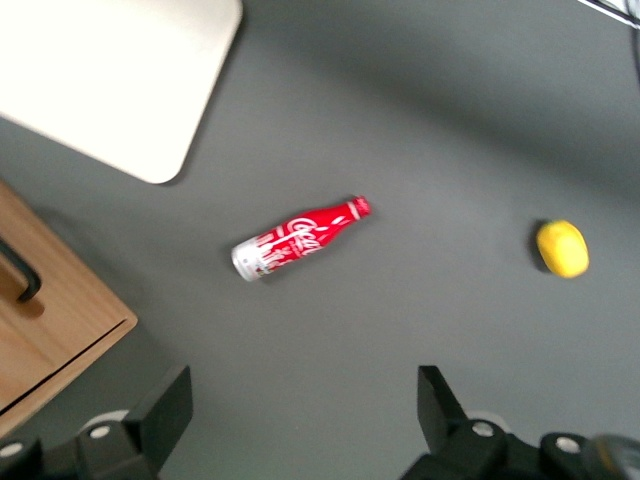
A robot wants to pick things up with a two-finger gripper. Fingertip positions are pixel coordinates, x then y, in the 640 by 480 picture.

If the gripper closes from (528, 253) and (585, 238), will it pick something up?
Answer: Yes

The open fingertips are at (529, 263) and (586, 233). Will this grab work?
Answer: Yes

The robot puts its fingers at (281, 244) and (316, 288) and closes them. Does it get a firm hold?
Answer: No

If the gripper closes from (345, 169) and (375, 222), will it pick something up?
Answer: No

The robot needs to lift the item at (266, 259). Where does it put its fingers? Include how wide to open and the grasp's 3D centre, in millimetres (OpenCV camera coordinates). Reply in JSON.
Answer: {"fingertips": [[290, 209], [313, 256]], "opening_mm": 73, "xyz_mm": [-31, -10, 536]}

